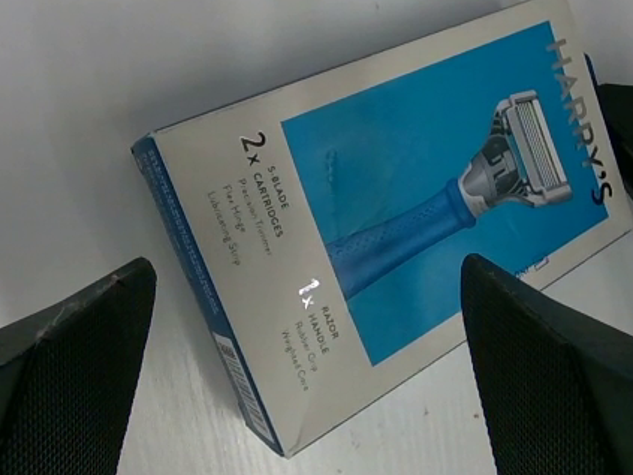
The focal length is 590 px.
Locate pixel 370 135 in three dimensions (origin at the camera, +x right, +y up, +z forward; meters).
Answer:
(0.019, 0.036, 0.204)

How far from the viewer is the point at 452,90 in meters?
0.220

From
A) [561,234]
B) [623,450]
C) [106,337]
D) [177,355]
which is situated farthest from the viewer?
[561,234]

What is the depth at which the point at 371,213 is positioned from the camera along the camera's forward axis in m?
0.205

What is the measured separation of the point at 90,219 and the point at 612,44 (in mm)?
282

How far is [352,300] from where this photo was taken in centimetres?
20.3

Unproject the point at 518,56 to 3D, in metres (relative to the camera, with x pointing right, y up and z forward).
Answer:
(0.082, 0.074, 0.234)

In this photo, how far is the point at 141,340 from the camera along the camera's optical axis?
0.139 meters

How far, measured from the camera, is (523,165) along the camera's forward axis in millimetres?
237

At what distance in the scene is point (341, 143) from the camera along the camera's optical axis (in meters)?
0.199

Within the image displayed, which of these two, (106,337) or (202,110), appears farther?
(202,110)

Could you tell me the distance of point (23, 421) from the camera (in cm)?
8.3

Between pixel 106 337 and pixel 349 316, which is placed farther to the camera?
pixel 349 316

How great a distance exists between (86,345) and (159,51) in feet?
0.428

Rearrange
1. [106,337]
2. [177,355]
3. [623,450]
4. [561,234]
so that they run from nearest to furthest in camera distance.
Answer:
[623,450]
[106,337]
[177,355]
[561,234]

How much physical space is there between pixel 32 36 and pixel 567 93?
209 millimetres

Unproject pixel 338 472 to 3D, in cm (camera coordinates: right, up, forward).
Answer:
(0.9, -9.4, 24.3)

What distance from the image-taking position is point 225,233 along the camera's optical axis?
0.592ft

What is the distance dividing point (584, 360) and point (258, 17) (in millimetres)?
179

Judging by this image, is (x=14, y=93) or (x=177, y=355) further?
(x=177, y=355)

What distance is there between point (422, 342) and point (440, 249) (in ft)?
0.113

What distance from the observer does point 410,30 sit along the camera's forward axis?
25.2 cm

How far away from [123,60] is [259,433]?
13.6 cm
